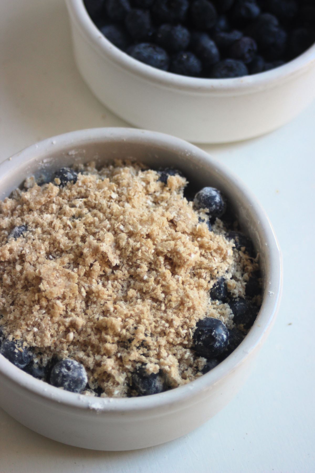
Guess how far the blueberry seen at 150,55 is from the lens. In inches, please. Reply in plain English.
The blueberry seen at 150,55 has a depth from the camera of 11.0 inches.
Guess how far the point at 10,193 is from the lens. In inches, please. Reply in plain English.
The point at 10,193 has a depth from the camera of 9.5 inches.
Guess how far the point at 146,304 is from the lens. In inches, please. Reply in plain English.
The point at 146,304 has a depth from the camera of 8.6 inches.
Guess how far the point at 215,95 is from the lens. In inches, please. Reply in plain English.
The point at 215,95 has a depth from the camera of 10.3 inches.
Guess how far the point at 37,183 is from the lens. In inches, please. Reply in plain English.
The point at 37,183 has a depth from the camera of 9.7 inches.
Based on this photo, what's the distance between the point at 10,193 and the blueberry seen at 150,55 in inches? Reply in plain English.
Measured point to point, the point at 10,193 and the blueberry seen at 150,55 are 3.1 inches apart.
